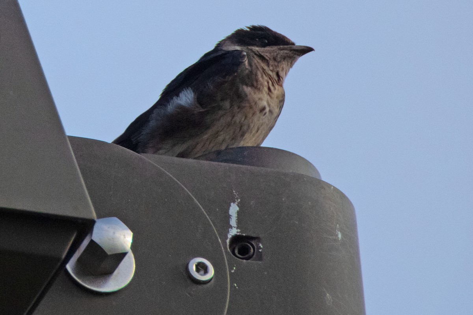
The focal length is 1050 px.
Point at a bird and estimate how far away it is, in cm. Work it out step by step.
Position in the image: (220, 97)
Opposite edges: (137, 152), (308, 46)
Size in pixels = sqrt((308 - 137)^2 + (152 - 46)^2) = 201 px
True size: about 11.5 cm
Depth = focal length * true size / size in pixels = 1050 * 11.5 / 201 = 60.1 cm
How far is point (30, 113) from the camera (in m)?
0.294
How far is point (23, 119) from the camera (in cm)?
29.3
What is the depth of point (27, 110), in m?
0.295
